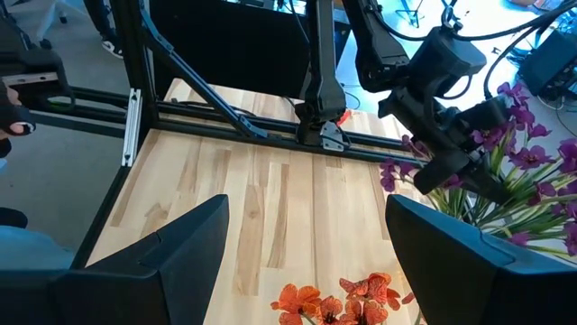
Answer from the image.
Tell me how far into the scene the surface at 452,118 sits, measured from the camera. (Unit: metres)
0.378 m
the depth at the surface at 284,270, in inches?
20.1 in
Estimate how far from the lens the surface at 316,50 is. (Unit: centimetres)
56.0 cm
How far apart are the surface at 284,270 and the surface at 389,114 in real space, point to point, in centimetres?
31.3 cm
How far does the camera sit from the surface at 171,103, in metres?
0.683 m
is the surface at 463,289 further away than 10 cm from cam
no
